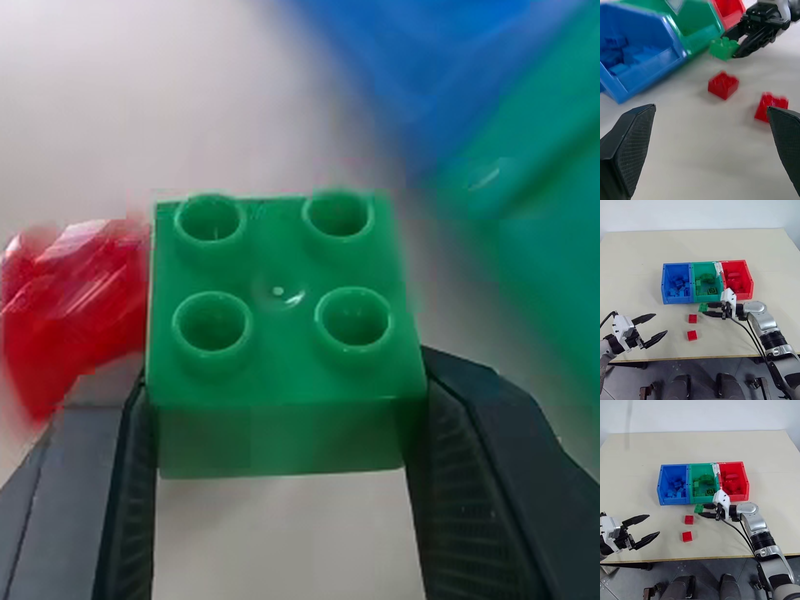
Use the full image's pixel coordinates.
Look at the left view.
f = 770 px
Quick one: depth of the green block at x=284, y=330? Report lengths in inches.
around 3.5in

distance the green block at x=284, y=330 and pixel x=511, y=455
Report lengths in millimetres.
around 30mm

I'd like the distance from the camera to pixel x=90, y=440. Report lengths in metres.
around 0.072m

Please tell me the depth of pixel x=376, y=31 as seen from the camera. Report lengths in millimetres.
around 179mm

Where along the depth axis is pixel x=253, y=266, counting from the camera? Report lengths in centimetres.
around 9.4cm

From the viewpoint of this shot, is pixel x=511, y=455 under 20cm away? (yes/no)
yes

